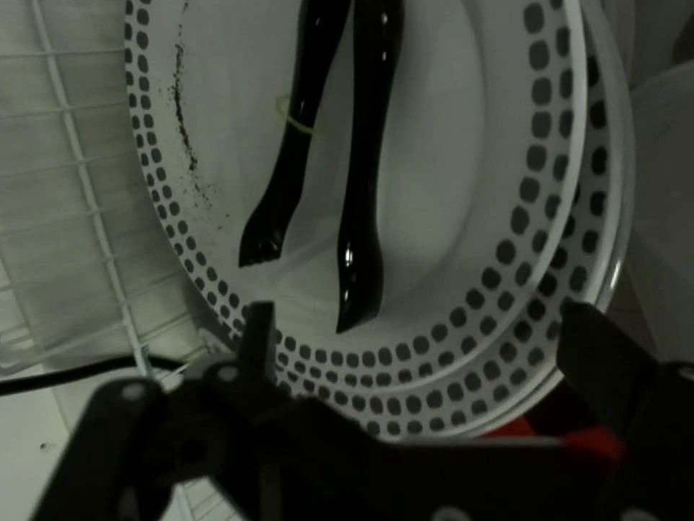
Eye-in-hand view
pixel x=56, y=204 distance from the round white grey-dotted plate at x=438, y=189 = 0.28 m
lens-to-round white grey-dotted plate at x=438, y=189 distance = 0.22 m
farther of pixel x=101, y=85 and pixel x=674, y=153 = pixel x=101, y=85
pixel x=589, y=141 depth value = 0.16 m
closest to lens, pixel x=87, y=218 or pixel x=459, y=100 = pixel x=459, y=100
